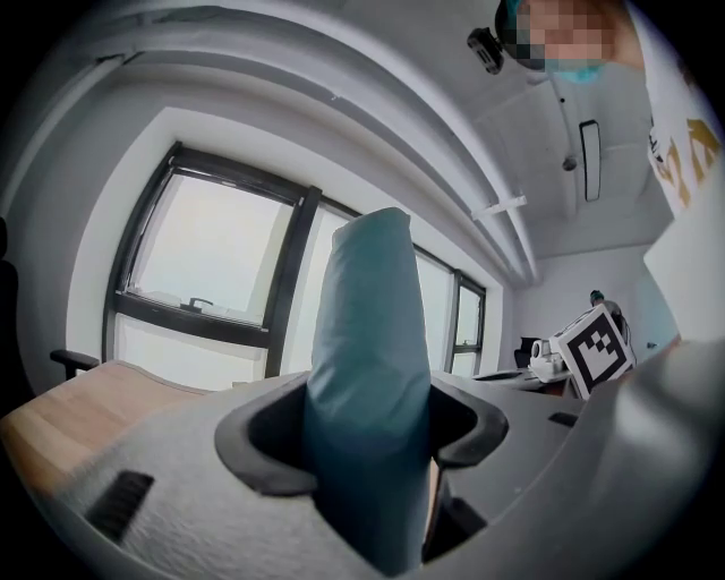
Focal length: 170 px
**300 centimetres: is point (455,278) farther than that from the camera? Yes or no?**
no

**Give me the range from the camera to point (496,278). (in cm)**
197.0 centimetres

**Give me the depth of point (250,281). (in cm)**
83.0 centimetres

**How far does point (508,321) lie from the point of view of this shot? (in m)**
2.274 metres

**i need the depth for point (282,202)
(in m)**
0.884 metres

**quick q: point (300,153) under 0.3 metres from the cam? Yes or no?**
no

